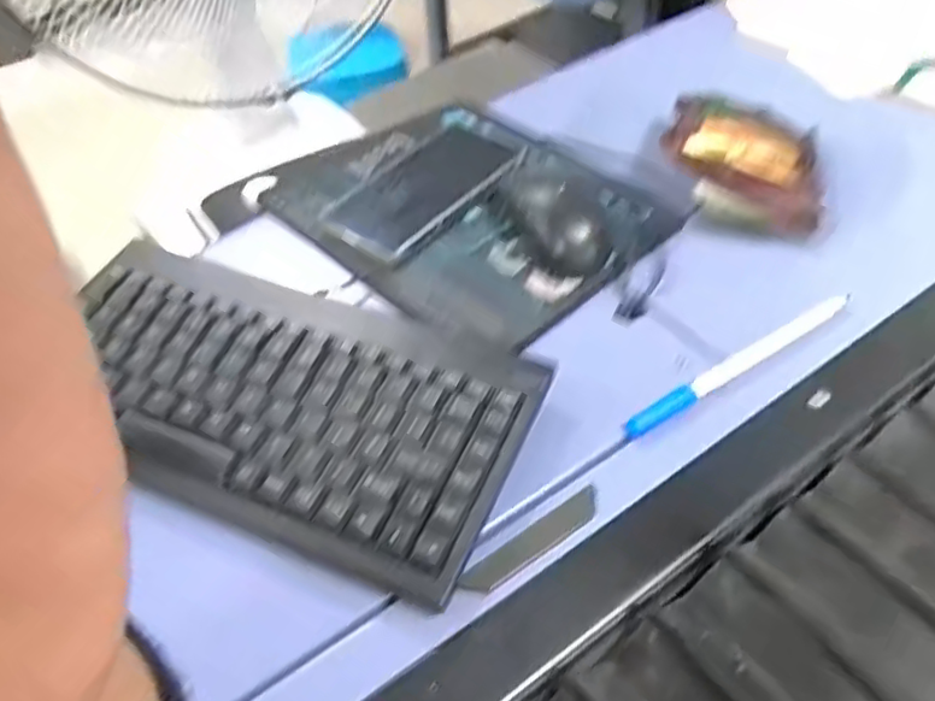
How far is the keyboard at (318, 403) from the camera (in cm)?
41.5
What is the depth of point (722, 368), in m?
0.428
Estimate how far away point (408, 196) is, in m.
0.543
